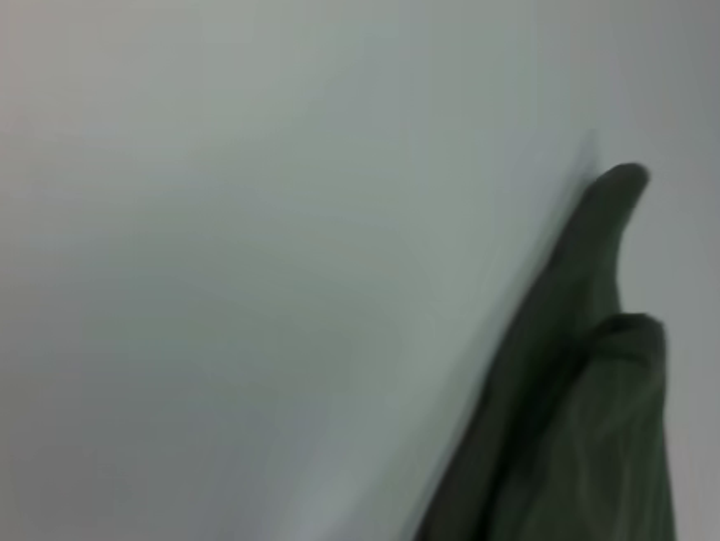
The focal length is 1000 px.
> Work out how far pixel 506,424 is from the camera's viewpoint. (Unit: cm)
25.3 cm
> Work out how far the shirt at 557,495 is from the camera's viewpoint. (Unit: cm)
23.6 cm
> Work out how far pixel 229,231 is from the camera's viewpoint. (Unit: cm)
15.1 cm
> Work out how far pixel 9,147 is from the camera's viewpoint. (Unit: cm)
11.2 cm
